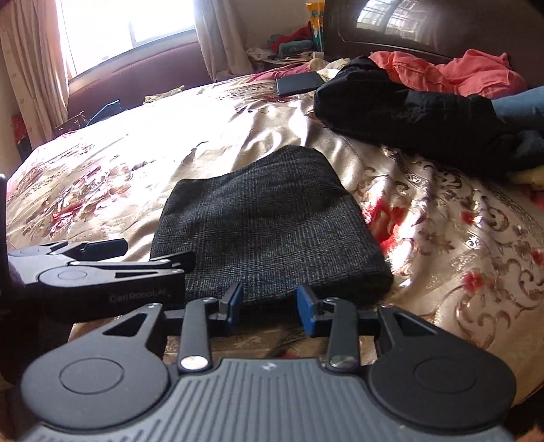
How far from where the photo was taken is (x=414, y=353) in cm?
5.3

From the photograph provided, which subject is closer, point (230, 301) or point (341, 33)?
point (230, 301)

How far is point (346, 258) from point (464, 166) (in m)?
0.25

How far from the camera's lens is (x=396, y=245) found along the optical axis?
0.739ft

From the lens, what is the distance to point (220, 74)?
173.7cm

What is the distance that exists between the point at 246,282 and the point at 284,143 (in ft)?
0.86

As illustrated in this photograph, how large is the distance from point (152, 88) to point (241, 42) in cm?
81.8

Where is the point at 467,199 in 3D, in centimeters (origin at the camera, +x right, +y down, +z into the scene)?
(24.1, -3.4, 23.2)

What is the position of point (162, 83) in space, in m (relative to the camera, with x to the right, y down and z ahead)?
(-0.867, -1.197, 1.710)

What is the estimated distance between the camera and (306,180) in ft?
0.92

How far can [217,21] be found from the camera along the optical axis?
4.845 feet

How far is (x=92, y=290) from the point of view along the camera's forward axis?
3.97 inches

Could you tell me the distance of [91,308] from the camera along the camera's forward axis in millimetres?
99

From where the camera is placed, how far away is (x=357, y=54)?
3.005ft

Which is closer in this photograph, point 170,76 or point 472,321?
point 472,321

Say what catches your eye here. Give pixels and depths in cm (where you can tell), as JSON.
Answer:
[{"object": "pants", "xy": [268, 221], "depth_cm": 25.2}, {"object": "window", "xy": [129, 24]}]

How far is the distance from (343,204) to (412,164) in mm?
150

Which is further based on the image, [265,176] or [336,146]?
[336,146]
